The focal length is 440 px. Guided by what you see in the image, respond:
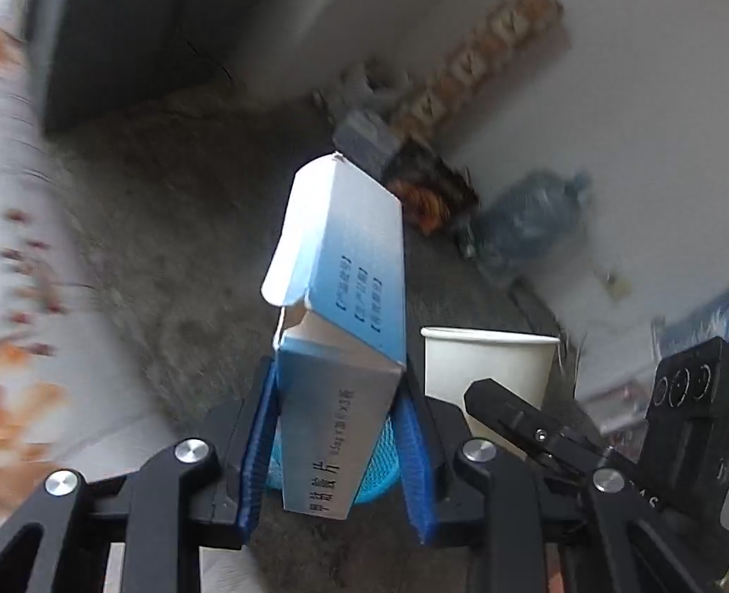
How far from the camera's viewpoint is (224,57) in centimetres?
103.0

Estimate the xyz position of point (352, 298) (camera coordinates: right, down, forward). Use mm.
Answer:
(-3, 1, 100)

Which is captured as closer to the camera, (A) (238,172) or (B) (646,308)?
(A) (238,172)

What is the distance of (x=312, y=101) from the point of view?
1.386m

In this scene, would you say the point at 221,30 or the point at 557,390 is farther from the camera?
the point at 557,390

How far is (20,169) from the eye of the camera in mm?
238

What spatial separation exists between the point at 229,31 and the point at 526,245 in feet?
3.702

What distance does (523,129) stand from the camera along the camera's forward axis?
141.9 cm

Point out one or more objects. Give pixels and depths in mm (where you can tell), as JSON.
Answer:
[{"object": "big water bottle", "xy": [533, 214]}, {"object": "bin", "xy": [373, 468]}, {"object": "dark cabinet", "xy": [116, 23], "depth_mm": 619}, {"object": "paper cup", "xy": [490, 366], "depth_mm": 192}]

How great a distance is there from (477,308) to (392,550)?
818 mm

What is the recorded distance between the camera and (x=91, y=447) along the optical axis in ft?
0.658

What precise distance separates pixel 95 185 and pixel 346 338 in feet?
2.969

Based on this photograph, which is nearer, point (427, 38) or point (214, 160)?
point (214, 160)

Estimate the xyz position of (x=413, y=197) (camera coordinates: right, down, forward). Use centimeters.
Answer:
(14.8, -29.4, 127.3)

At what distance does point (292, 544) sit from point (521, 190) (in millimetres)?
1237

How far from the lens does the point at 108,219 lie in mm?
758

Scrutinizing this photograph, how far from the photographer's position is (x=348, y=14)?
106.6cm

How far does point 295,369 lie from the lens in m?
0.098
